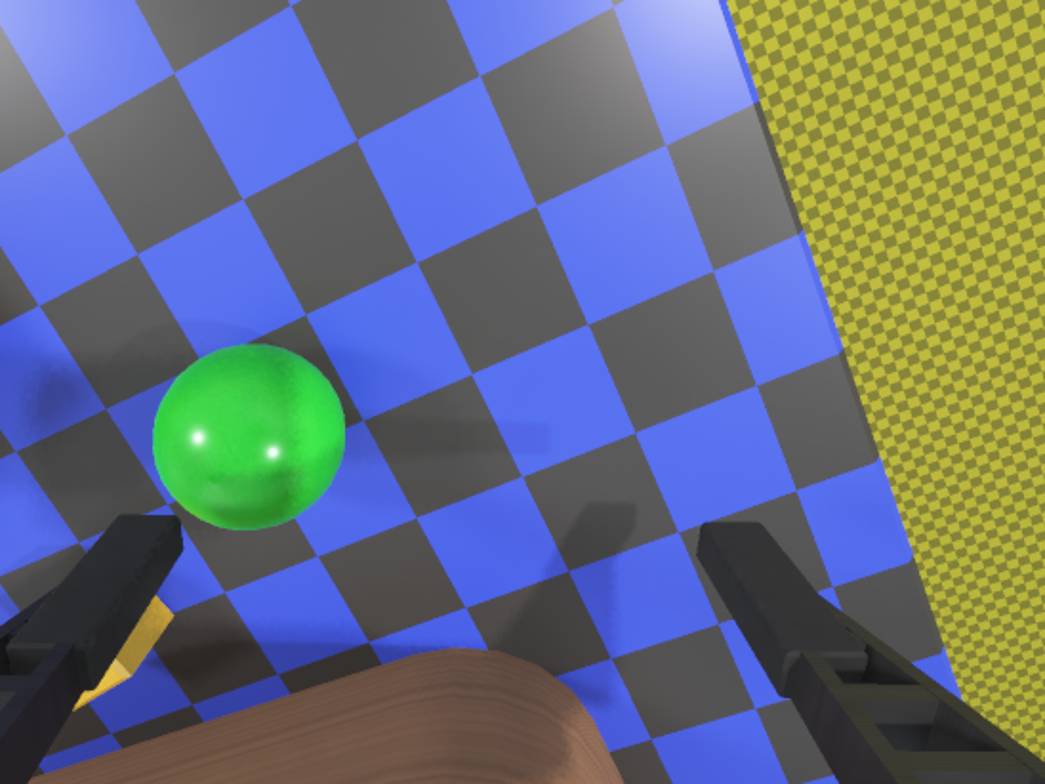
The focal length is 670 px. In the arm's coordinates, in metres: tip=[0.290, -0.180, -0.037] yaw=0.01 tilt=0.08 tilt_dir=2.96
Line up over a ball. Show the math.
Ball: at (248, 437)
Spot straight below the gripper: (457, 434)
Error right in the picture ≈ -0.036 m
Error up in the picture ≈ 0.013 m
Picture right, in the arm's axes = (cos(yaw), sin(yaw)) = (cos(0.01), sin(0.01)) = (1.000, 0.010)
Picture up, in the arm's axes = (-sin(yaw), cos(yaw)) = (-0.010, 1.000)
Move = error right · picture right + error up · picture up = -0.036 · (1.000, 0.010) + 0.013 · (-0.010, 1.000) = (-0.036, 0.013) m
Target = tip + move = (0.290, -0.180) + (-0.036, 0.013) = (0.254, -0.167) m
Distance to move = √((-0.036)² + 0.013²) = 0.038 m
Lined up before the move (within 0.02 m)? 0.038 ≥ 0.02, so no
